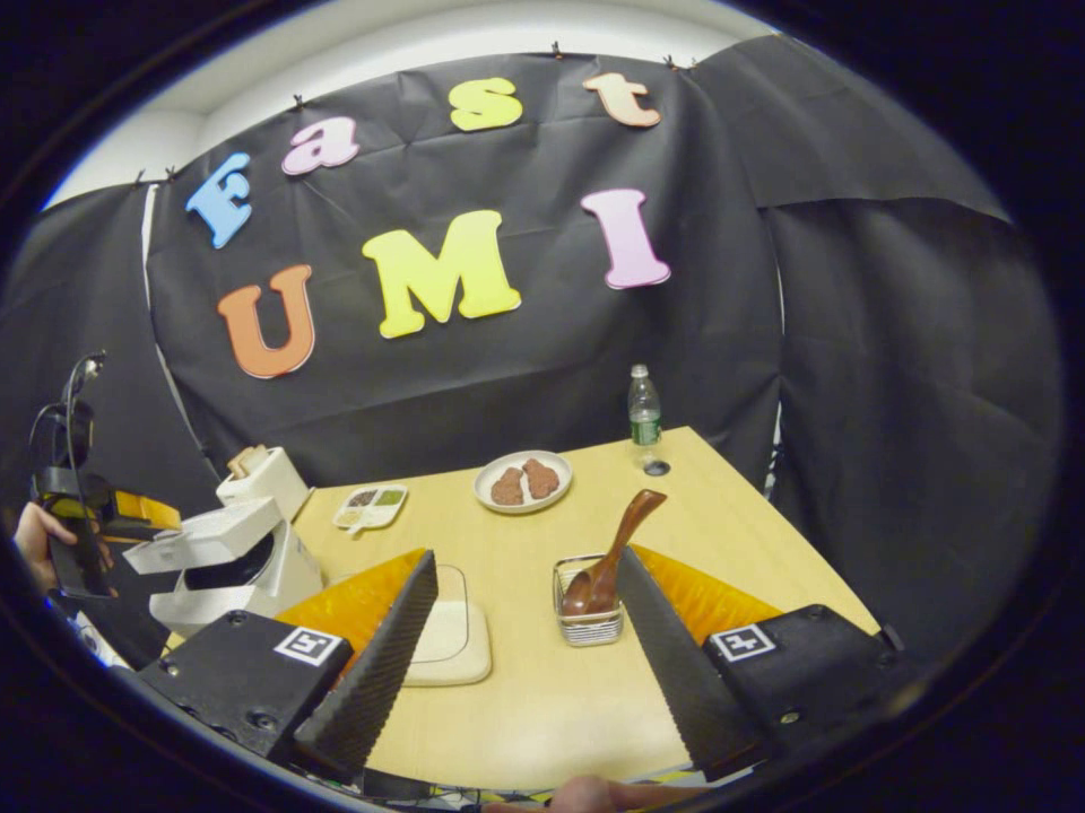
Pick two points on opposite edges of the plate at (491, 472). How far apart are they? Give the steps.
Real size ≈ 20.3 cm
Opposite edges: (475, 482), (571, 482)
Size in pixels = 571 - 475 = 96 px
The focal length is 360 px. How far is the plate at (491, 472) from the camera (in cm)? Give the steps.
Depth = focal length · real size / size in pixels = 360 · 20.3 / 96 = 76.1 cm
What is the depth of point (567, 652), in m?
0.341
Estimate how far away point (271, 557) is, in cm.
37.0
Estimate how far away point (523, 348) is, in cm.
86.3
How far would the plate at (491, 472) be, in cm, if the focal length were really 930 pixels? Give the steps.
Depth = focal length · real size / size in pixels = 930 · 20.3 / 96 = 196.7 cm
